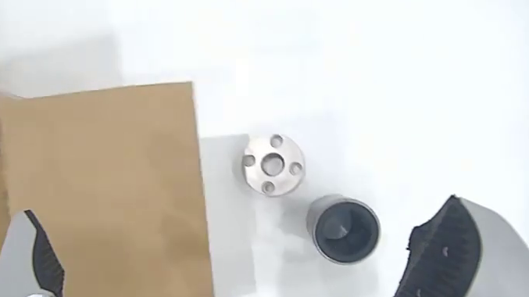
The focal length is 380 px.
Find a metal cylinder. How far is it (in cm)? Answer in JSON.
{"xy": [344, 227], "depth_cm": 30.1}
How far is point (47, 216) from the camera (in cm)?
22.7
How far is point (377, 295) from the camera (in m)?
0.349
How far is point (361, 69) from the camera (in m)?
0.342
